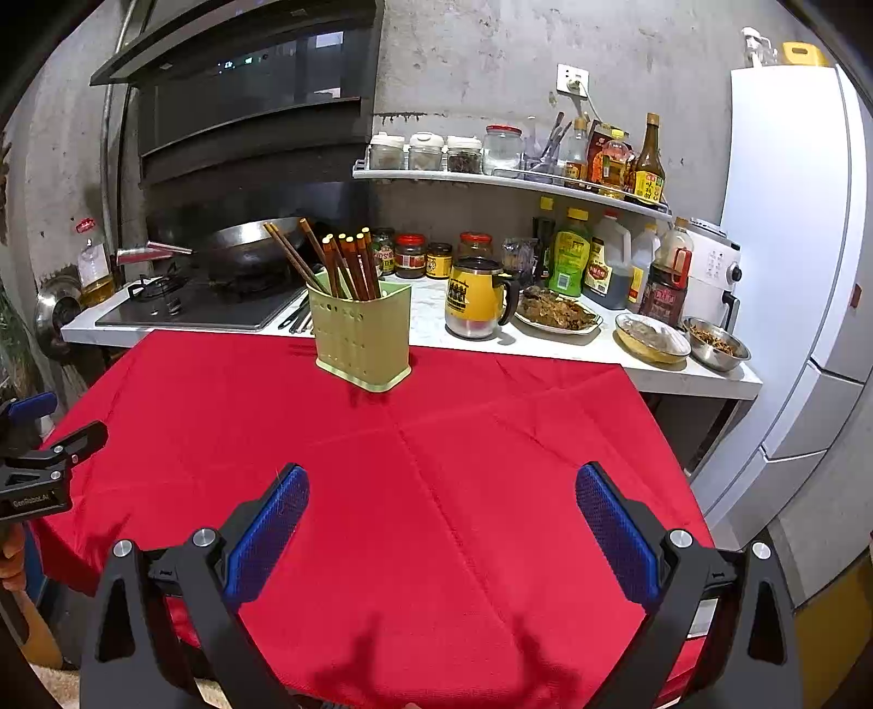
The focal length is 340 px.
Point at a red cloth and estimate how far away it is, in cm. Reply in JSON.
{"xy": [443, 572], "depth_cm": 25.3}
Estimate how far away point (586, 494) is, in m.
0.10
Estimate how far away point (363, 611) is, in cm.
21.6
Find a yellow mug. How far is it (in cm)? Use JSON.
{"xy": [477, 286], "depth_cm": 54.4}
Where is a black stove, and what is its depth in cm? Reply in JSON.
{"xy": [177, 299], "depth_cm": 63.4}
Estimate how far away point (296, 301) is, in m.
0.71
